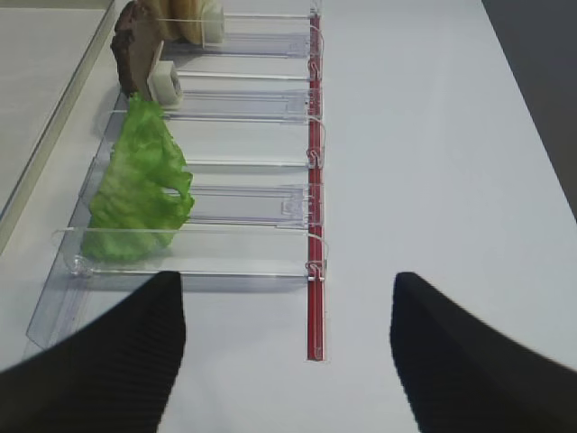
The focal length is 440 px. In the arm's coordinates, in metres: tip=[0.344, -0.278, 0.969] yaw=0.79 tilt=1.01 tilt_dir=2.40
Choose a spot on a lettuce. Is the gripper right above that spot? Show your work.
Lettuce: pixel (140, 193)
Where the gripper would land: (305, 415)
Error right in the image: about -0.105 m
Error up in the image: about 0.124 m
Image right, in the arm's axes = (cos(yaw), sin(yaw)) = (cos(0.79), sin(0.79)) = (0.704, 0.710)
Image up, in the arm's axes = (-sin(yaw), cos(yaw)) = (-0.710, 0.704)
Move = error right * image right + error up * image up = -0.105 * (0.704, 0.710) + 0.124 * (-0.710, 0.704) = (-0.162, 0.013) m
Target = tip + move = (0.344, -0.278) + (-0.162, 0.013) = (0.182, -0.265) m
Distance to move = sqrt((-0.162)^2 + 0.013^2) = 0.163 m
Lined up (within 0.02 m)? 0.163 >= 0.02, so no
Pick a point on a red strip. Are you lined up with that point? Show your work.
Red strip: pixel (315, 180)
Where the gripper would land: (305, 415)
Error right in the image: about 0.011 m
Error up in the image: about 0.178 m
Image right, in the arm's axes = (cos(yaw), sin(yaw)) = (cos(0.79), sin(0.79)) = (0.704, 0.710)
Image up, in the arm's axes = (-sin(yaw), cos(yaw)) = (-0.710, 0.704)
Move = error right * image right + error up * image up = 0.011 * (0.704, 0.710) + 0.178 * (-0.710, 0.704) = (-0.119, 0.133) m
Target = tip + move = (0.344, -0.278) + (-0.119, 0.133) = (0.225, -0.145) m
Distance to move = sqrt((-0.119)^2 + 0.133^2) = 0.178 m
Lined up (within 0.02 m)? 0.178 >= 0.02, so no
